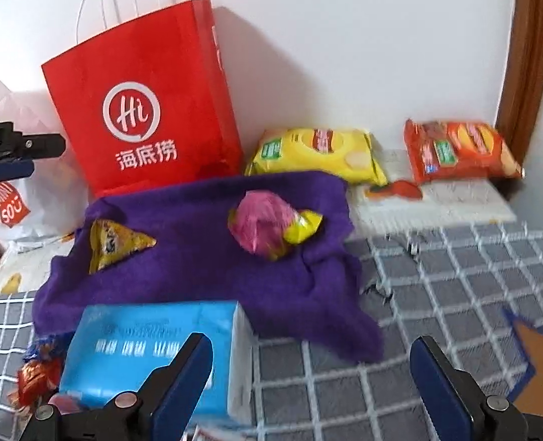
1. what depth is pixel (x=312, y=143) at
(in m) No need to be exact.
0.43
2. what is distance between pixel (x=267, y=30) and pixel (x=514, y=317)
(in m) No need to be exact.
0.46
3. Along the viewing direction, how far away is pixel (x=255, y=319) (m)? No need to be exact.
0.24
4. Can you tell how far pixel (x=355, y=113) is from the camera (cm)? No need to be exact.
46
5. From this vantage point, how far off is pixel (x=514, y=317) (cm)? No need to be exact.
21
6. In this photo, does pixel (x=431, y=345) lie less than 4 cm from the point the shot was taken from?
no
